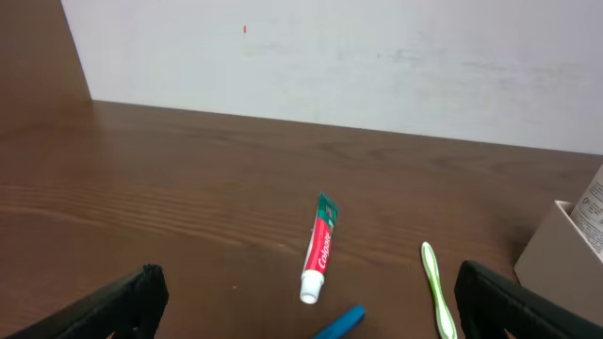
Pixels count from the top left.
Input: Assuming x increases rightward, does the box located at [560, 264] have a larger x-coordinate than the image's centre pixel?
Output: Yes.
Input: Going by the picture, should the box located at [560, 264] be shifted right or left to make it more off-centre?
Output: Right.
